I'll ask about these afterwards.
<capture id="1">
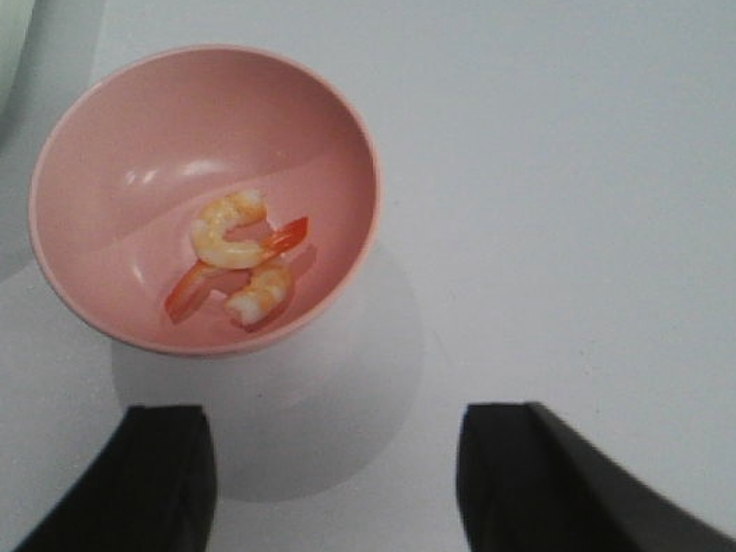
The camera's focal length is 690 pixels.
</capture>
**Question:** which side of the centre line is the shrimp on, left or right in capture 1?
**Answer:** Left.

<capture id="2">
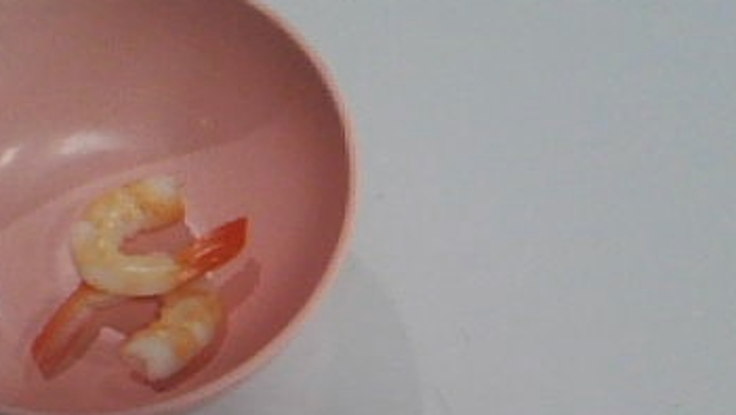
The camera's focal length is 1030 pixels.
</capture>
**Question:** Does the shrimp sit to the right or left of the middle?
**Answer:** Left.

